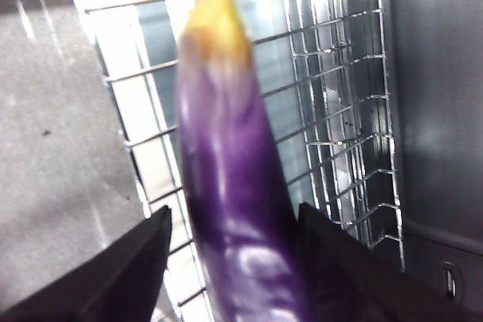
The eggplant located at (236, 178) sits 2 centimetres from the gripper's fingertips.
